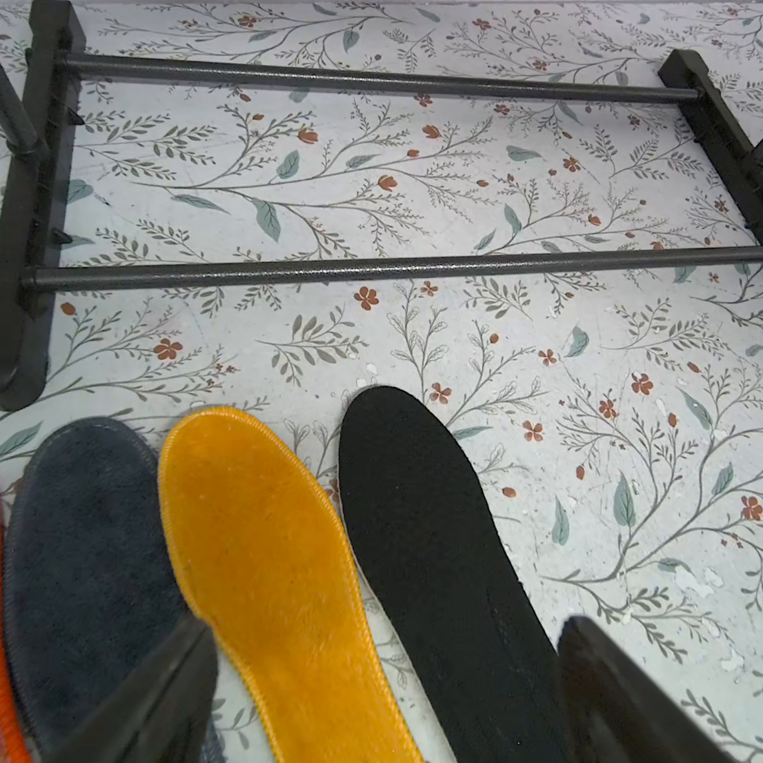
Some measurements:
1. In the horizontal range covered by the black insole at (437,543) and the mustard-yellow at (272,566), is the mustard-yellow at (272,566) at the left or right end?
left
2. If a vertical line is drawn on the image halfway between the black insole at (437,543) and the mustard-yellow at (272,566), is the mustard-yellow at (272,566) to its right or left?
left
